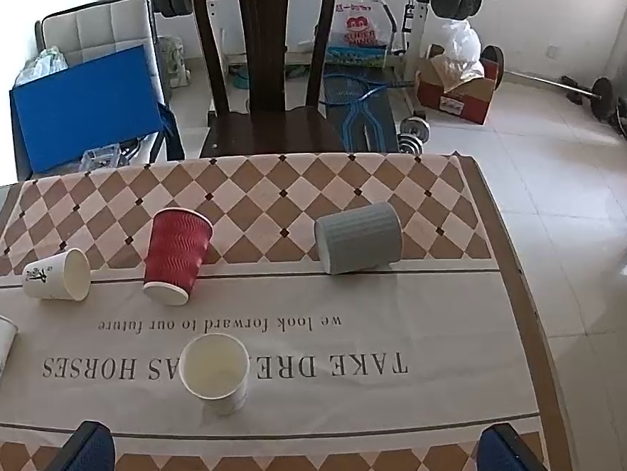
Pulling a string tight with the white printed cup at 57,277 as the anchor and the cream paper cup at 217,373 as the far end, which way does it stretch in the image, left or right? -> right
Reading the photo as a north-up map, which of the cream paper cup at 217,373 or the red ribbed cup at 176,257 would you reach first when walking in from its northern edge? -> the red ribbed cup
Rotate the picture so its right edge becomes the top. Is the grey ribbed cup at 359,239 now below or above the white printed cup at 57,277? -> above
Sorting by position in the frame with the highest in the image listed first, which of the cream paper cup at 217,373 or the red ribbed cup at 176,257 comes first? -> the red ribbed cup
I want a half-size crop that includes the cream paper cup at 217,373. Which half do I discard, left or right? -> right
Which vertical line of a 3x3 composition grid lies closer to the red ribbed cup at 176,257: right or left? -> left
